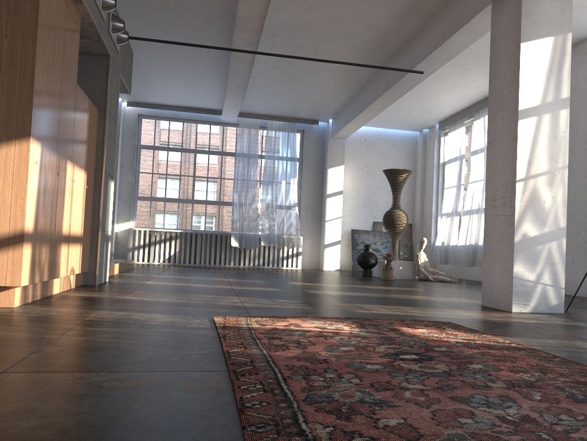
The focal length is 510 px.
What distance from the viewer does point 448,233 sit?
12.2m

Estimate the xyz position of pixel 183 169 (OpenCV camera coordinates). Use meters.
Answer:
(-3.38, -1.59, 13.01)

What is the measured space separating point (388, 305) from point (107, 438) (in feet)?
13.0

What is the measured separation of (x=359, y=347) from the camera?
2.71 m

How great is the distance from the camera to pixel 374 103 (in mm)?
10066

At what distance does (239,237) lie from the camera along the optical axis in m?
12.7

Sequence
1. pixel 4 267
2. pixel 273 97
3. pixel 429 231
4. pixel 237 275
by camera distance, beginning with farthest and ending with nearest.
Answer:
1. pixel 429 231
2. pixel 273 97
3. pixel 237 275
4. pixel 4 267

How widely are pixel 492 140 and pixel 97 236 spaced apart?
4.62 metres

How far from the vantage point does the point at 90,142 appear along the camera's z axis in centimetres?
567

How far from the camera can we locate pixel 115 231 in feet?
41.1

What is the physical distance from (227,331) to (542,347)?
190 centimetres

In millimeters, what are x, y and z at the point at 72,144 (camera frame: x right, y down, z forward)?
(-2352, -838, 4919)

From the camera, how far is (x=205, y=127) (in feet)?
43.2

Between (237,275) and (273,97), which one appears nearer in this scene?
(237,275)

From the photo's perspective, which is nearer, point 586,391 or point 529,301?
point 586,391

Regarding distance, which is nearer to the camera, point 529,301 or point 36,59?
point 36,59

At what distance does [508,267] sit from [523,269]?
14 centimetres

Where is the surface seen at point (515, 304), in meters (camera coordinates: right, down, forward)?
(1.98, 0.72, 5.02)

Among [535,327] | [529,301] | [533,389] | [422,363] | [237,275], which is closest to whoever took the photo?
[533,389]

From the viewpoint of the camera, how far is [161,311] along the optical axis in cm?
390

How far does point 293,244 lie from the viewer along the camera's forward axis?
41.2ft

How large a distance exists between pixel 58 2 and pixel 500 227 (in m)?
4.61

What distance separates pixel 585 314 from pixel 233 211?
928 centimetres
